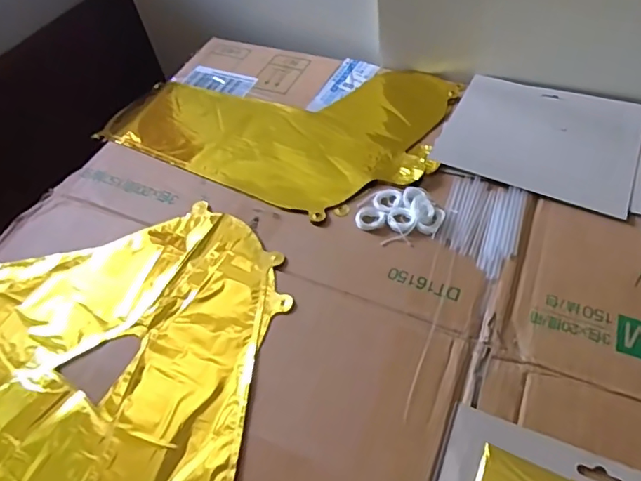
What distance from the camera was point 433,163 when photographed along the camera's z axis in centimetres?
55.0

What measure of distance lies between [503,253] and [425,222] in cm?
7.6

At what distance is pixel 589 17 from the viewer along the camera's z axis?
1.999 feet

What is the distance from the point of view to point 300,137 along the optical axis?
0.606 meters

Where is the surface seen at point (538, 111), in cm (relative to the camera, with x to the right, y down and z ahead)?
(24.9, -14.7, 58.3)

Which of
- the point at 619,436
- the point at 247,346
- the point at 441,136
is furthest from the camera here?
the point at 441,136

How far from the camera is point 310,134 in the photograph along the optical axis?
607 mm

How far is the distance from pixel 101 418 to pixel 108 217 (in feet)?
0.717

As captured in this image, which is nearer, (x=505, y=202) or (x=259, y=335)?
(x=259, y=335)

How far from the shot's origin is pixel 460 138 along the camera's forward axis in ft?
1.868

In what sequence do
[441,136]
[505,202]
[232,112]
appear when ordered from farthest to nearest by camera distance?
[232,112] > [441,136] > [505,202]

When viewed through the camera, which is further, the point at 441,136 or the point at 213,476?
the point at 441,136

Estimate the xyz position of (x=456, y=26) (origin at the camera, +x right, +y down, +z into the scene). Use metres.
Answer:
(0.173, -0.271, 0.637)

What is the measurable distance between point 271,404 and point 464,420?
14.5 cm

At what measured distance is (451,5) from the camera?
2.042 feet

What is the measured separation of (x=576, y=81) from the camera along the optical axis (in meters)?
0.640

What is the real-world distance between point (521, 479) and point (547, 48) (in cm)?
49.8

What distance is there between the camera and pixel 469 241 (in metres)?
0.494

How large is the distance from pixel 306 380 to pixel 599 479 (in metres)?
0.213

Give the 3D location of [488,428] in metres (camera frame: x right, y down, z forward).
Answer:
(0.122, 0.131, 0.401)

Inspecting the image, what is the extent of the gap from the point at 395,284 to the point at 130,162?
1.117 feet

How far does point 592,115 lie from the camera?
0.574 metres
